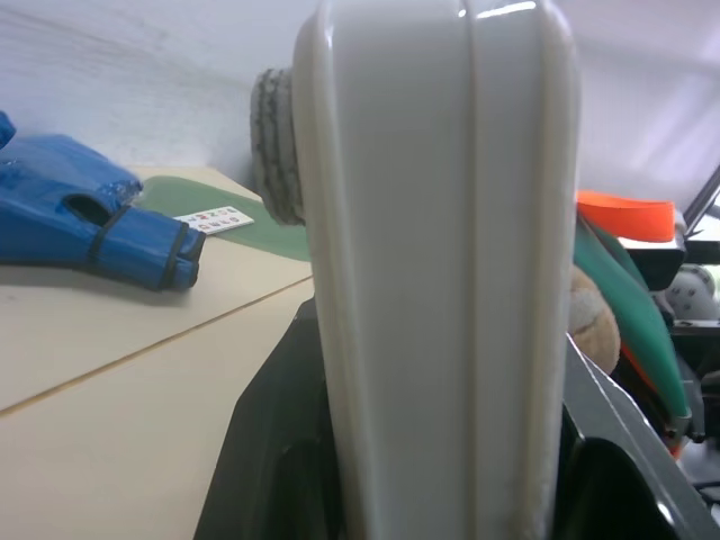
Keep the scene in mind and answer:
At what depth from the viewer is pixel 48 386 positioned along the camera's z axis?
12.41 inches

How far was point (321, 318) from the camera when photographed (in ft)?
0.200

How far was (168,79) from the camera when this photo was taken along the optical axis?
730 millimetres

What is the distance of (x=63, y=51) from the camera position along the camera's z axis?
57.6 centimetres

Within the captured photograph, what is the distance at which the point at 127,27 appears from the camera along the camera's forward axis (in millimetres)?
633

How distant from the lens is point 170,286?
0.459 m

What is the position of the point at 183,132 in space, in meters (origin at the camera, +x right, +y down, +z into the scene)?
(-0.320, -0.255, 0.803)

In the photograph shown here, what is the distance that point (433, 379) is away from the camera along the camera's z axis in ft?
0.199

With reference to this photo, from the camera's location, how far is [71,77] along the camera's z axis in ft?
1.970

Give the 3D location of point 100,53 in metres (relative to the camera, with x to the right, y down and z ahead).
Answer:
(-0.366, -0.310, 0.619)

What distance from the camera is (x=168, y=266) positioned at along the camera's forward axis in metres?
0.444

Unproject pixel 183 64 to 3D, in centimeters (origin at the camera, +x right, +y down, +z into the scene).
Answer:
(-29.6, -34.9, 73.9)
